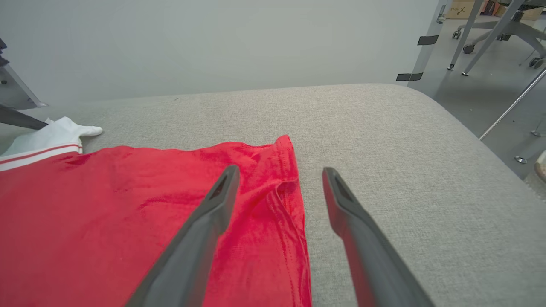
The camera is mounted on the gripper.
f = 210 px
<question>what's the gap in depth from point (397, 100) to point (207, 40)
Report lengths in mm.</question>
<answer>173 millimetres</answer>
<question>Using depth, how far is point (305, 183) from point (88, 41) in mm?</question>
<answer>689 millimetres</answer>
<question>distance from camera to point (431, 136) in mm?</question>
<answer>274 millimetres</answer>
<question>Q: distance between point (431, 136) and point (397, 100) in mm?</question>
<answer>94 millimetres</answer>
